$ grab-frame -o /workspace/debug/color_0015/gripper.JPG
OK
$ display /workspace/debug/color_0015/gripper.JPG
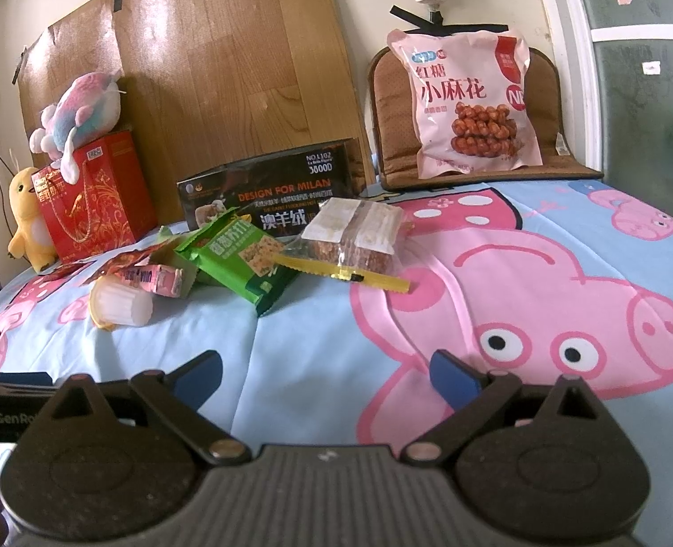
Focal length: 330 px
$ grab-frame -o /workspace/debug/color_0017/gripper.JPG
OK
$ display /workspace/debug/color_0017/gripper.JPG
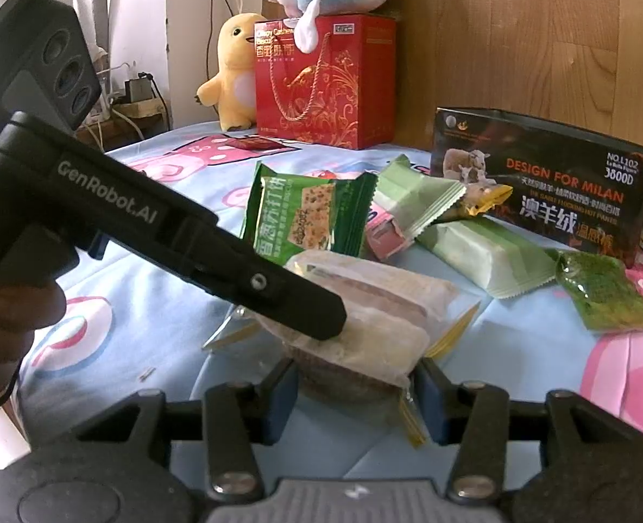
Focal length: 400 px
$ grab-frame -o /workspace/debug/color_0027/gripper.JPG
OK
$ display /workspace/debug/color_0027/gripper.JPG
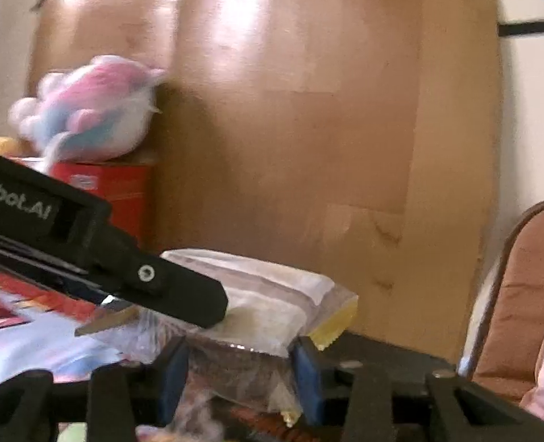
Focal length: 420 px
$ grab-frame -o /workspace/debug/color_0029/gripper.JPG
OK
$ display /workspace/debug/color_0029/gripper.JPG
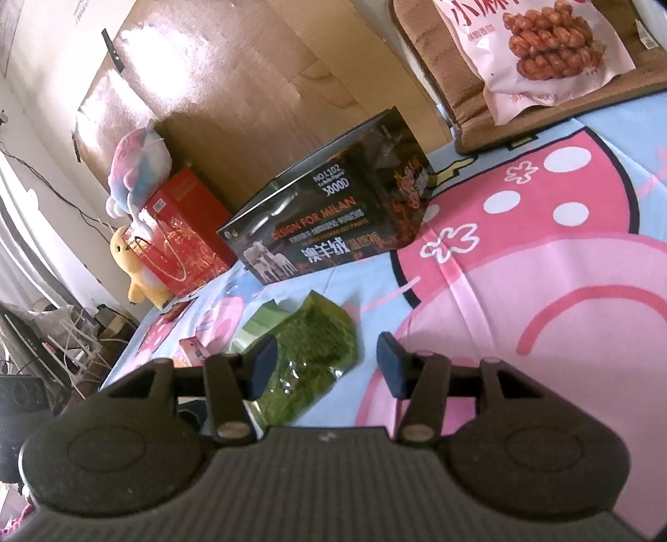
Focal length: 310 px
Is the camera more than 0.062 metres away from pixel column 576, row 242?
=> yes
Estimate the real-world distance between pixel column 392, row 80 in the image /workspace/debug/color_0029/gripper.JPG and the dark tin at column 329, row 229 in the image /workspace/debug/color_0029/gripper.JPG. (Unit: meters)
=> Just about 0.270 metres.
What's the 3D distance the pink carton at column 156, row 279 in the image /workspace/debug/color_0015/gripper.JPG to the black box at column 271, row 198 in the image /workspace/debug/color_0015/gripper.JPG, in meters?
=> It comes to 0.148 metres.
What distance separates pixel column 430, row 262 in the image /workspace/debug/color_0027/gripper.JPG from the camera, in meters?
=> Roughly 0.422 metres from the viewpoint.
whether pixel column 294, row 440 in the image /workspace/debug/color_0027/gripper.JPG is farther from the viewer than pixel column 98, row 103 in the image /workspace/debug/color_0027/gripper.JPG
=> no
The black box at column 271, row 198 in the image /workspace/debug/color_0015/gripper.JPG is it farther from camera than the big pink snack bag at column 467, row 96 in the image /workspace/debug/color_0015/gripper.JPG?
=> no
